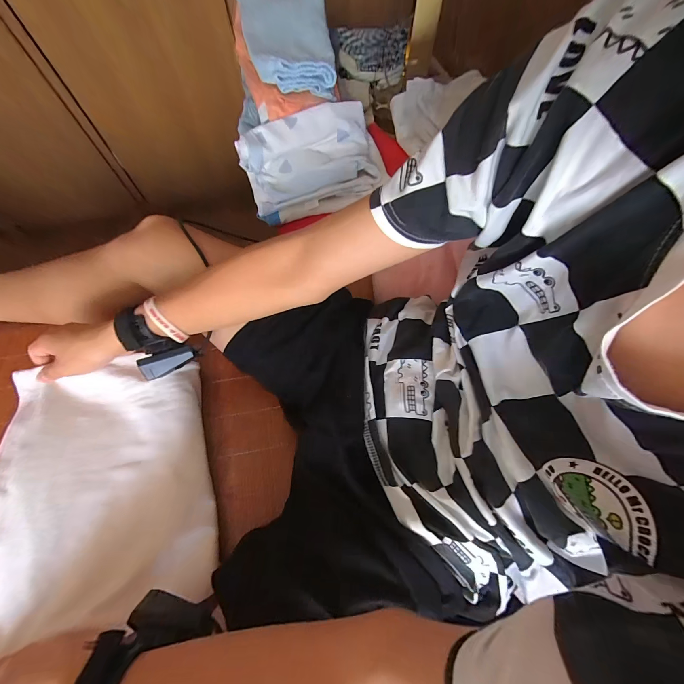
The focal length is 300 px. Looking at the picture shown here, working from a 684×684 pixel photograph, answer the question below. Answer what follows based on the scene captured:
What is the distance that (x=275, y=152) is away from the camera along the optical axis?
0.514 meters

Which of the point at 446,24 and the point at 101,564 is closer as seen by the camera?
the point at 101,564

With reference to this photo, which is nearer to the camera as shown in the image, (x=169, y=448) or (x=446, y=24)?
(x=169, y=448)

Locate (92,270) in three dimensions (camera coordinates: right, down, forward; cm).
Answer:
(-38.9, -11.1, 46.0)

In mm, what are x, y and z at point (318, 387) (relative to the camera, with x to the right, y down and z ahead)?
(-29, 56, 367)

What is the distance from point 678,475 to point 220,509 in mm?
455

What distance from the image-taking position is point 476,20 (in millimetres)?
742

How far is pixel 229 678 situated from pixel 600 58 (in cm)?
41.6

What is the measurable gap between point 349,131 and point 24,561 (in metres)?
0.733

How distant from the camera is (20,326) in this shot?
533mm

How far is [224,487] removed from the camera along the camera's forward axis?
16.59 inches

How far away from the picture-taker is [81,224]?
1.431 m

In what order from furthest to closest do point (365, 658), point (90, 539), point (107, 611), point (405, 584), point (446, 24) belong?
point (446, 24)
point (90, 539)
point (107, 611)
point (405, 584)
point (365, 658)

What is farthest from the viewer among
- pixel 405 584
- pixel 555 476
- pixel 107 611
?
pixel 107 611

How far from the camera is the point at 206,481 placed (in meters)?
0.410

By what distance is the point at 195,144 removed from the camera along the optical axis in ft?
4.140

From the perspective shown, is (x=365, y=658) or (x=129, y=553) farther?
(x=129, y=553)

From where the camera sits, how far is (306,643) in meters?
0.202

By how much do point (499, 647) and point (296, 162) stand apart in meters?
0.618

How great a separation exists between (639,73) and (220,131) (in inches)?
58.48

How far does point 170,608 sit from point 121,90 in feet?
4.800

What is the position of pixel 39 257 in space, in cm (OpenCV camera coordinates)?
(-157.5, -43.9, 153.9)

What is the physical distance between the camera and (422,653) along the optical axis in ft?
0.583
